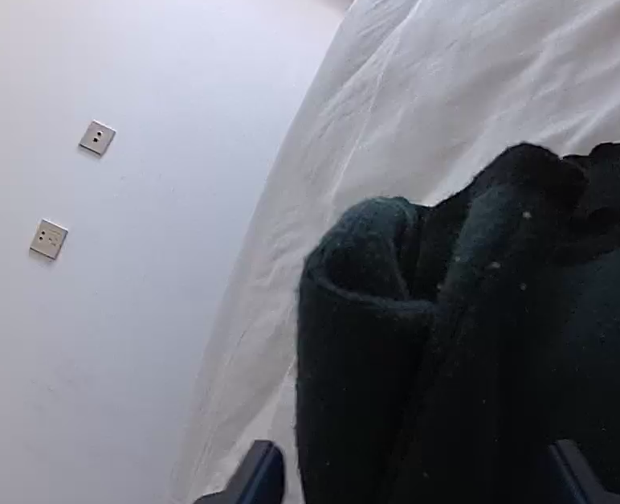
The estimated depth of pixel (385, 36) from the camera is 64.7 cm.
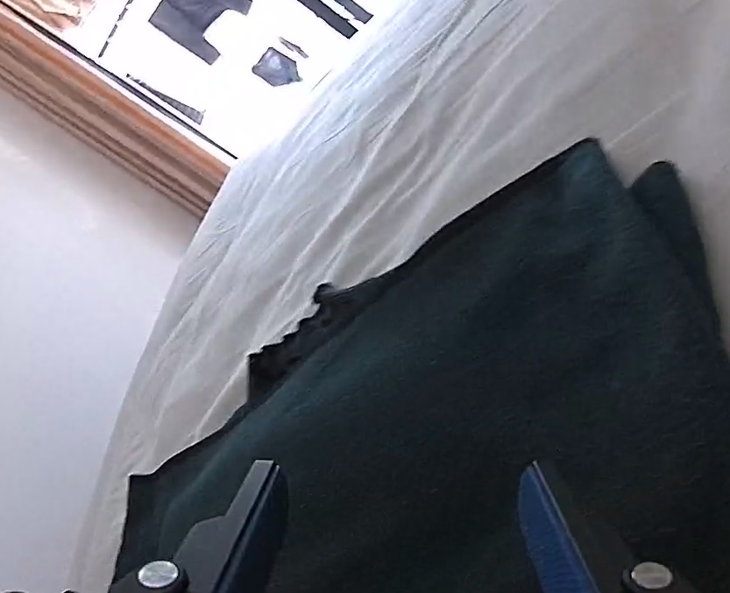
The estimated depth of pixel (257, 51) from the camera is 348.8 cm.
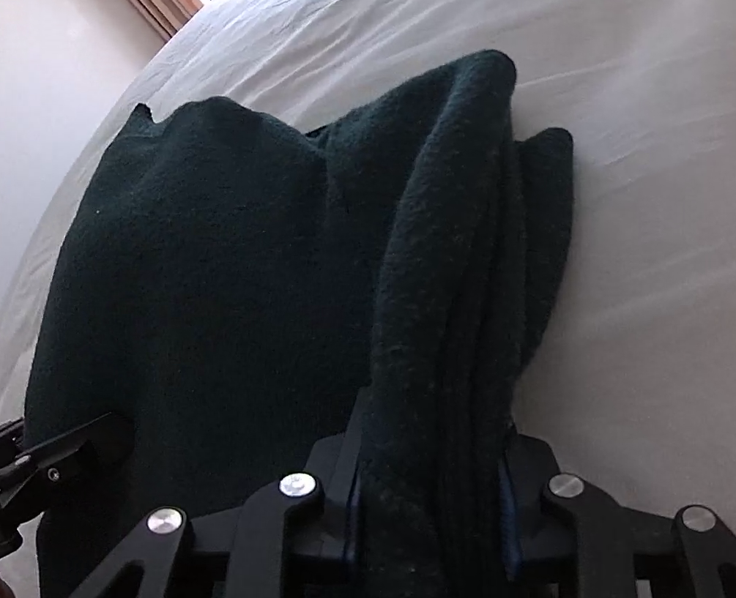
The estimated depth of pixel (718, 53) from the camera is 14.9 cm.
